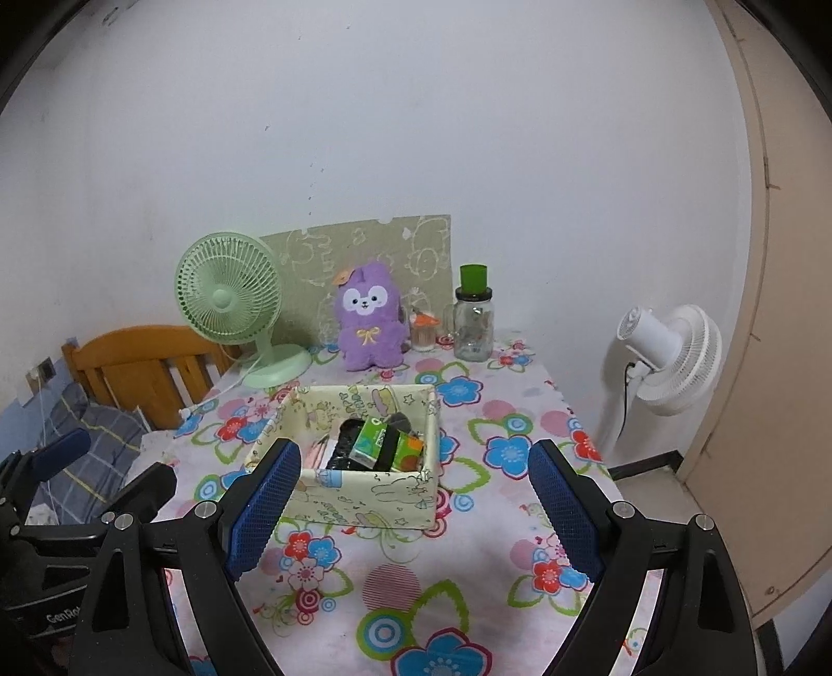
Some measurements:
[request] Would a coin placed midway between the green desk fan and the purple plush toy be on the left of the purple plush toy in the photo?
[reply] yes
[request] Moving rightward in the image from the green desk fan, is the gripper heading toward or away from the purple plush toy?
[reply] toward
